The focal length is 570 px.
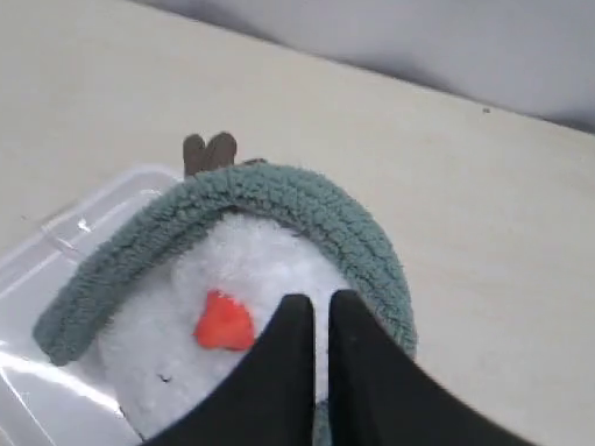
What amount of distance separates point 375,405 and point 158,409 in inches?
10.08

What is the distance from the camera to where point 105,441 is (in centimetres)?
38.7

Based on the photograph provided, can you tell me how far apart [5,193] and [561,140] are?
19.26 inches

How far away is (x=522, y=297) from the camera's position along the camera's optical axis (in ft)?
1.583

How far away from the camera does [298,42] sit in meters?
0.525

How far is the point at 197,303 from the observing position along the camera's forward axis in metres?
0.274

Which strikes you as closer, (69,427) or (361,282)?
(361,282)

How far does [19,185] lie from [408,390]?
1.399 ft

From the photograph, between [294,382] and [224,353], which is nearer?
[294,382]

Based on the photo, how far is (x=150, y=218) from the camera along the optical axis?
0.879 feet

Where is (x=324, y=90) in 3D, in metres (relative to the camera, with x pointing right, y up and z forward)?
(0.024, 0.121, 0.520)

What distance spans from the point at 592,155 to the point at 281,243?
0.416 meters

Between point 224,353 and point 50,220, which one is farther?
point 50,220

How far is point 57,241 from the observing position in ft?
1.391

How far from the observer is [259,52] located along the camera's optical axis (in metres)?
0.520

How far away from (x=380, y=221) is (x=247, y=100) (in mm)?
157

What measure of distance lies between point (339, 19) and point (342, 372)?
1.461 feet

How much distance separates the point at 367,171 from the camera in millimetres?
499

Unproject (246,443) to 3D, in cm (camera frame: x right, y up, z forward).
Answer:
(-0.6, -2.4, 6.4)

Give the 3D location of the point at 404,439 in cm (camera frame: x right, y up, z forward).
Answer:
(1.2, -2.4, 6.4)

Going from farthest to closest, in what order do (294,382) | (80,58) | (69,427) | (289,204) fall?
(80,58), (69,427), (289,204), (294,382)

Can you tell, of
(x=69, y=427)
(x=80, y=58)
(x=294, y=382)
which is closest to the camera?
(x=294, y=382)

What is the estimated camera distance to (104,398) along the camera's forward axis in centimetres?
39.6
